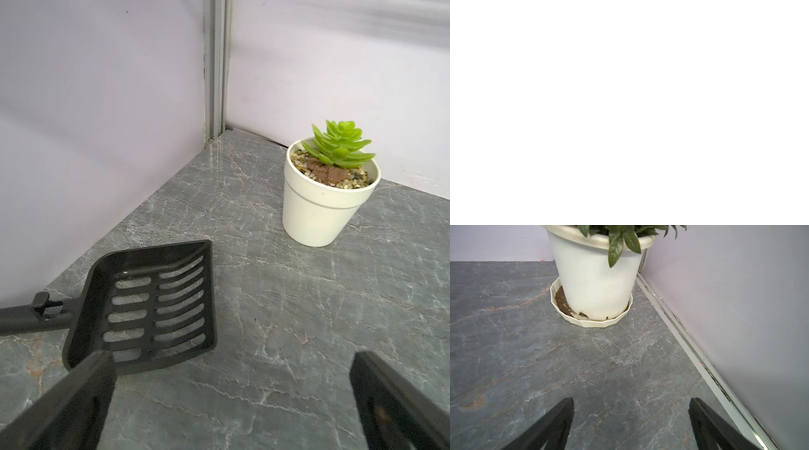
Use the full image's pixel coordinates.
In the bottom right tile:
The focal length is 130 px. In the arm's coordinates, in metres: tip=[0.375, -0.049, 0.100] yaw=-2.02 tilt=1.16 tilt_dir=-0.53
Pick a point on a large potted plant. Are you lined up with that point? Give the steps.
Large potted plant: pixel (595, 283)
Where the gripper would land if lowered vertically: (617, 422)
Offset right in the image ≈ -0.050 m
Offset up in the image ≈ 0.136 m
Image right, in the arm's axes = (cos(yaw), sin(yaw)) = (cos(-2.02), sin(-2.02)) = (-0.434, -0.901)
Image up, in the arm's axes = (-sin(yaw), cos(yaw)) = (0.901, -0.434)
Move = offset right × image right + offset up × image up = -0.050 × (-0.434, -0.901) + 0.136 × (0.901, -0.434) = (0.144, -0.014) m
New position = tip + move = (0.375, -0.049) + (0.144, -0.014) = (0.519, -0.063) m
Distance to move = √(0.144² + (-0.014)²) = 0.145 m
Lined up (within 0.02 m)? 0.145 ≥ 0.02, so no
